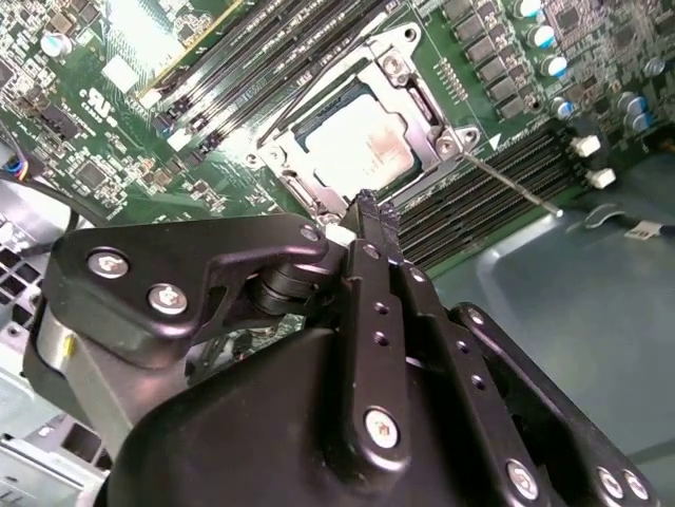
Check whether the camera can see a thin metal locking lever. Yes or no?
Yes
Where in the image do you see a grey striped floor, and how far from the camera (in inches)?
Not in view
